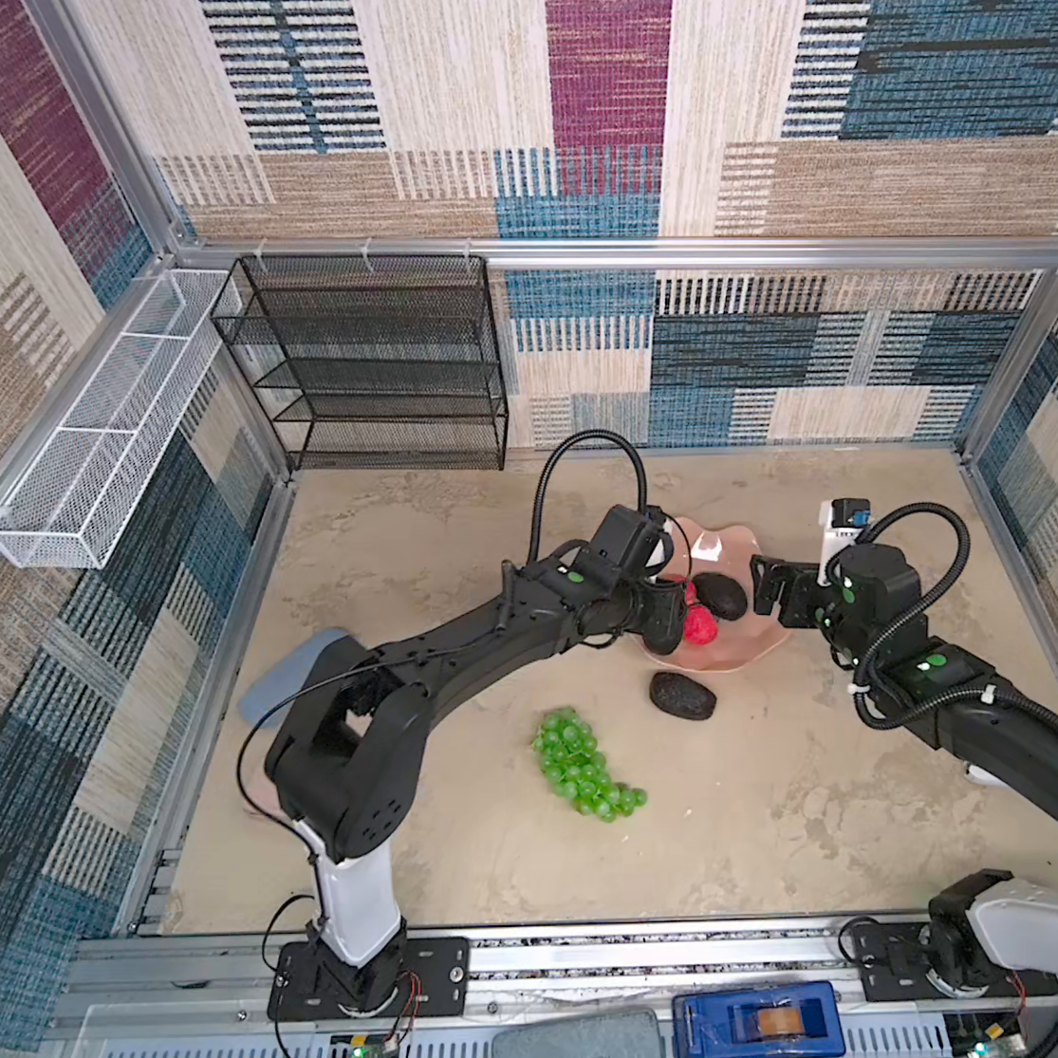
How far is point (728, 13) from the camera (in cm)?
76.3
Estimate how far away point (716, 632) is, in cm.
97.2
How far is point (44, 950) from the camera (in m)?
0.732
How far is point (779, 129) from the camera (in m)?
0.861
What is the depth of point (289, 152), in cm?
87.0
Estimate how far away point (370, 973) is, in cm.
65.0
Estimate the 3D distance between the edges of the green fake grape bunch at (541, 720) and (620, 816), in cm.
14.3
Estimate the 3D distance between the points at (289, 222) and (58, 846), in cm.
77.3
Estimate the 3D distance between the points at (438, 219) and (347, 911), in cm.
80.0
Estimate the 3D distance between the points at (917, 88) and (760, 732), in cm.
79.2
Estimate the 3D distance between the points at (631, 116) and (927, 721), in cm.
72.7
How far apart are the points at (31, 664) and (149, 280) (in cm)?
47.9
